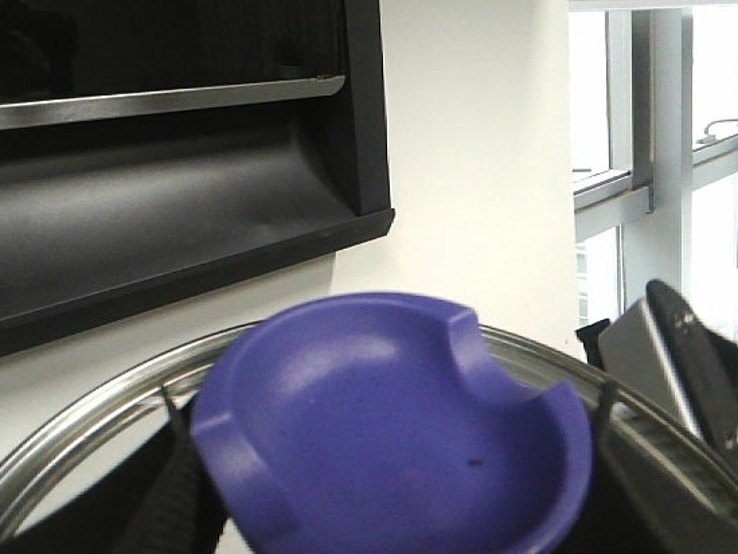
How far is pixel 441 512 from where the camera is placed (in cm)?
10.3

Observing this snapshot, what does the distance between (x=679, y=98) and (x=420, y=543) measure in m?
1.850

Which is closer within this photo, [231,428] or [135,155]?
[231,428]

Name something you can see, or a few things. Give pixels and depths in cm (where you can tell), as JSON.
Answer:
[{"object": "black range hood", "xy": [163, 152], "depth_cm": 44.4}, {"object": "window", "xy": [687, 112]}]

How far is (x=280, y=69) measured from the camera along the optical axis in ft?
1.578

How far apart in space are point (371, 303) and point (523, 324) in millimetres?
719

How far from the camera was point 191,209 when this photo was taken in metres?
0.446

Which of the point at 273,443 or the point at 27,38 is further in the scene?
the point at 27,38

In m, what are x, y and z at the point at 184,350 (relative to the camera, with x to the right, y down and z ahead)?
(-0.054, 0.021, 0.199)

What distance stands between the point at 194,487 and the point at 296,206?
1.319 feet

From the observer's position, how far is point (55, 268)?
37.9 centimetres

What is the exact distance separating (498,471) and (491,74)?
0.664 m

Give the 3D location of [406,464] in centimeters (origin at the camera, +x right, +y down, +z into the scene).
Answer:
(0.6, 3.0, 10.9)

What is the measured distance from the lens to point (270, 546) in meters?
0.094

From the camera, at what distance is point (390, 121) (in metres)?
0.615

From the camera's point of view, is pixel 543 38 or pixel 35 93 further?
pixel 543 38

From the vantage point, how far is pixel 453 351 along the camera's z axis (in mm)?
122

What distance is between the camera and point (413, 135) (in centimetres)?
63.9
